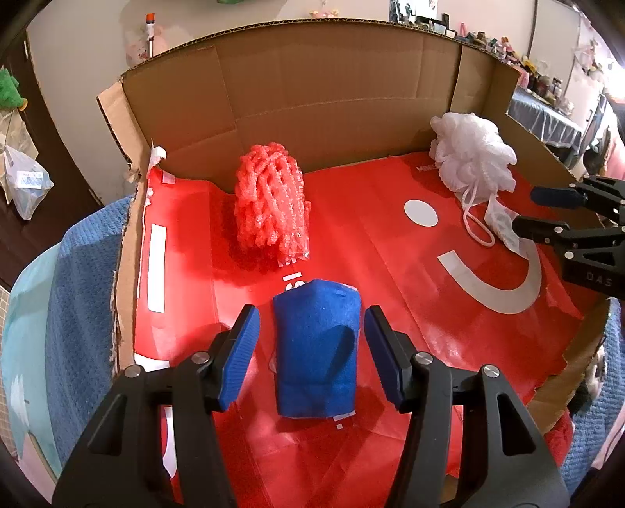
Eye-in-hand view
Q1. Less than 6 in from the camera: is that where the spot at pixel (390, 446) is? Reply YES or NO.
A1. YES

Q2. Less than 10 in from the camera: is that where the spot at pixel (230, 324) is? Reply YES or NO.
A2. YES

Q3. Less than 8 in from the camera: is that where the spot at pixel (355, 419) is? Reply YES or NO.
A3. YES

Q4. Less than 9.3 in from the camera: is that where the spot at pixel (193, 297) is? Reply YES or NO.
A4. YES

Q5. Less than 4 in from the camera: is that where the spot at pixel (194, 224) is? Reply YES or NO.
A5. NO

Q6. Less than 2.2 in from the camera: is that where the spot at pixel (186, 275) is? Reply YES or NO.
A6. NO

